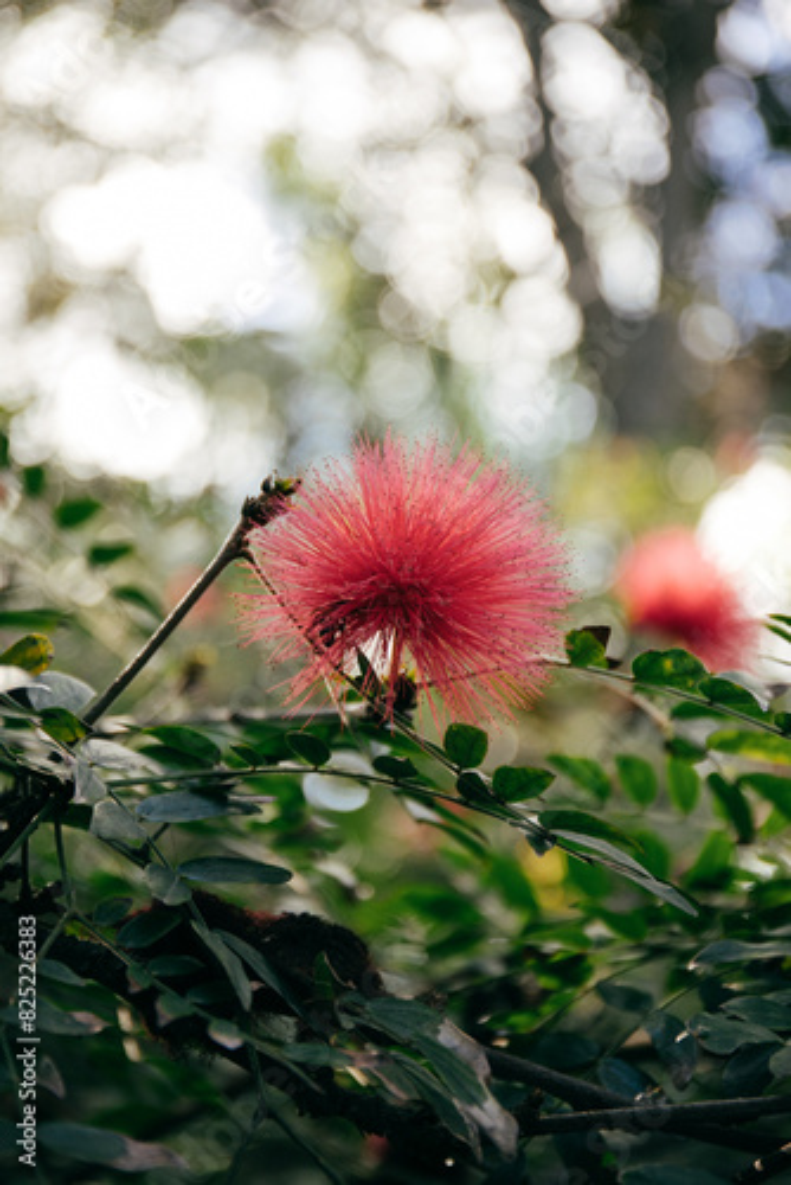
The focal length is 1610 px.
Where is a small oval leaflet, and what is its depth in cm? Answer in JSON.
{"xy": [190, 806], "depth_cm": 32.2}
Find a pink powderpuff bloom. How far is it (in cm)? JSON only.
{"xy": [413, 579], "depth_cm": 37.0}
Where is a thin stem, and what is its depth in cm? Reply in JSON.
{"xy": [200, 586], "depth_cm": 33.8}
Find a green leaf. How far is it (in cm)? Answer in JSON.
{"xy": [107, 1148], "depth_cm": 26.8}
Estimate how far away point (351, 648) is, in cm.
37.2
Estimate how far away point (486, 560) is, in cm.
37.2
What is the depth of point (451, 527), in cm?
37.0
